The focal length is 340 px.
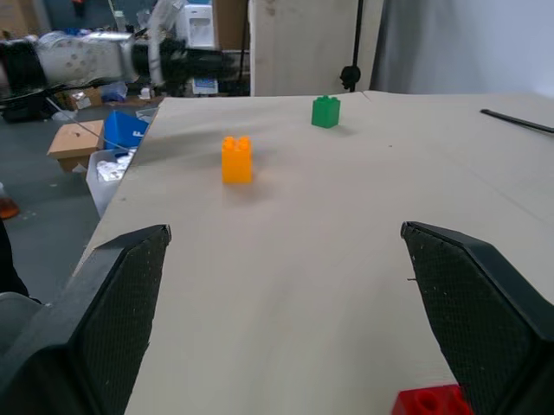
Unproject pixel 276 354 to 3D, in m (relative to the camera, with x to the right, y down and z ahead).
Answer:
(0.002, 0.081, 0.188)

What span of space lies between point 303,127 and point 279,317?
0.349m

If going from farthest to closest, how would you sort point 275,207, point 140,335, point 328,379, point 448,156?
1. point 448,156
2. point 275,207
3. point 328,379
4. point 140,335

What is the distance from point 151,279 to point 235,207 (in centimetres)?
23.2

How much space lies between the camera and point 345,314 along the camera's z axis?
0.685ft

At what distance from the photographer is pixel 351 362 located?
0.591 feet

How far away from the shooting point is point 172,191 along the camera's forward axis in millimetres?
339

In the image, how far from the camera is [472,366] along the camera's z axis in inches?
2.76

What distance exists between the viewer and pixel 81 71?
381mm

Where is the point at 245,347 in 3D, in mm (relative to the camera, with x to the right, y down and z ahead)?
(-15, 79, 192)

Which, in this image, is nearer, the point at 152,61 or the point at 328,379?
the point at 328,379

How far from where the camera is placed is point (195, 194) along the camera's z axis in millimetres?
335

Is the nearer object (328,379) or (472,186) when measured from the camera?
(328,379)

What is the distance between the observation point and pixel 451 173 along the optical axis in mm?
380

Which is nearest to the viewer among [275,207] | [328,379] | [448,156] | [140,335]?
[140,335]

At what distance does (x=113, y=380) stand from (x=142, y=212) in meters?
0.260

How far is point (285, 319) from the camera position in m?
0.208

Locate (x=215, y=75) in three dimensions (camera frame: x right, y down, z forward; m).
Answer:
(-0.069, -0.160, 0.414)

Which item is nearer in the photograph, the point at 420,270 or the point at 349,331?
the point at 420,270

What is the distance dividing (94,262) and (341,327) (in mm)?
162

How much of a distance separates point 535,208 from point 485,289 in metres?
0.322

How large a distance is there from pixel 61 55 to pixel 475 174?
0.473 metres

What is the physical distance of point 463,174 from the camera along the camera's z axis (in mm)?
378
